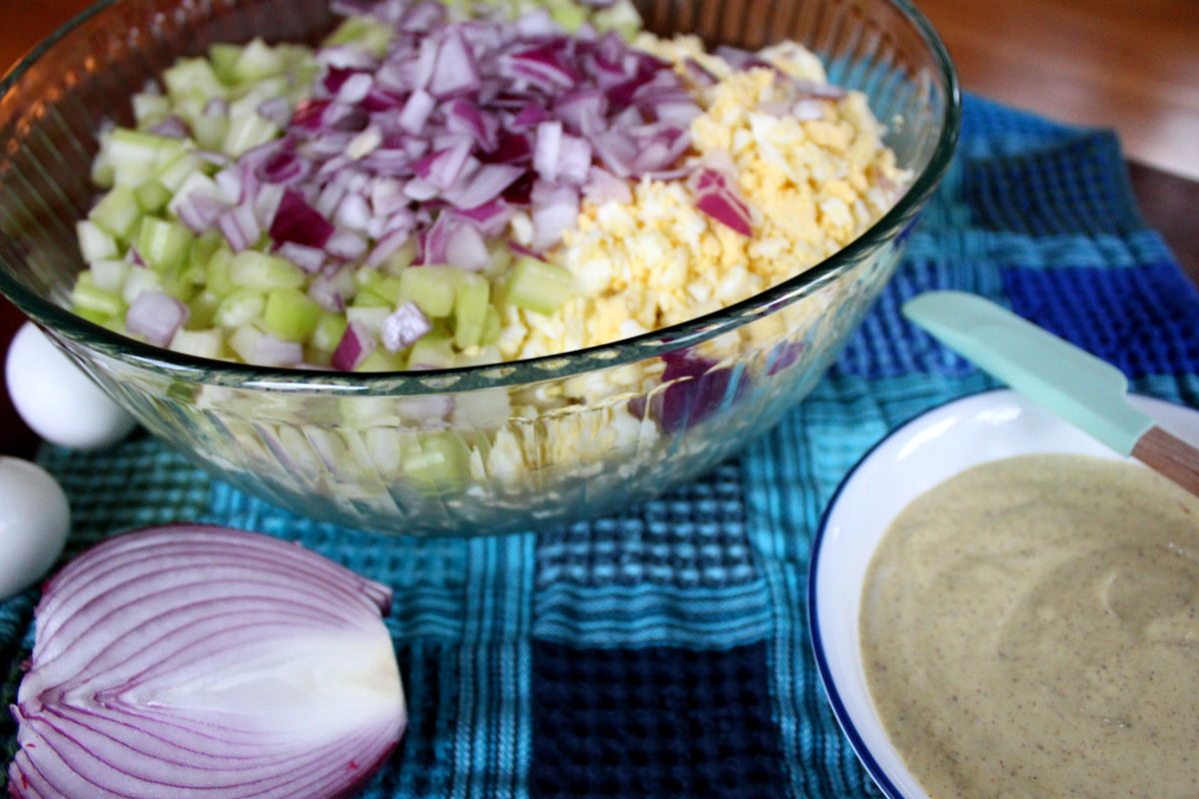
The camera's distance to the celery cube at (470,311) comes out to three hundred eleven millimetres.
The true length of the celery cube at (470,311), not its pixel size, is eighteen millimetres.
